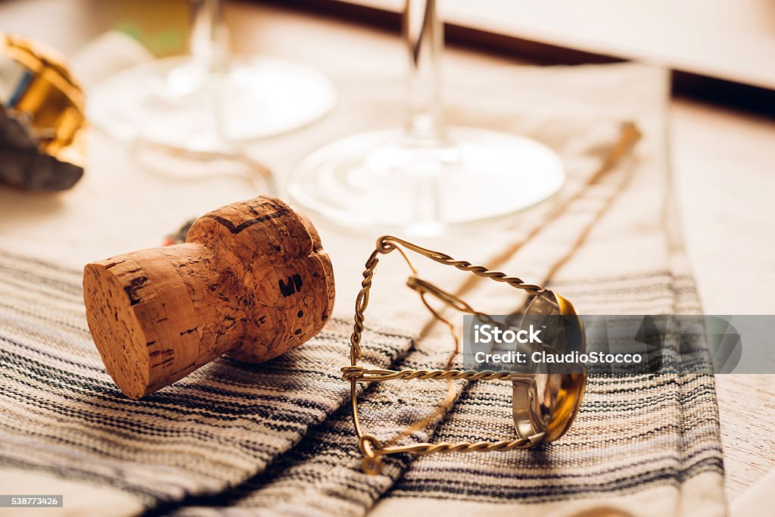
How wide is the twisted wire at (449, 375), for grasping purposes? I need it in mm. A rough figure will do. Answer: Approx. 35 millimeters.
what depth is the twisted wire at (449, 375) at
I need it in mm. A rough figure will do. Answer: Approx. 239 millimeters.
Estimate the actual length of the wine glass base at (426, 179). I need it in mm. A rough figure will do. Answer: Approx. 64 millimeters.
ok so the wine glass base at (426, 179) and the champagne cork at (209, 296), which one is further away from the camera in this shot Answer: The wine glass base.
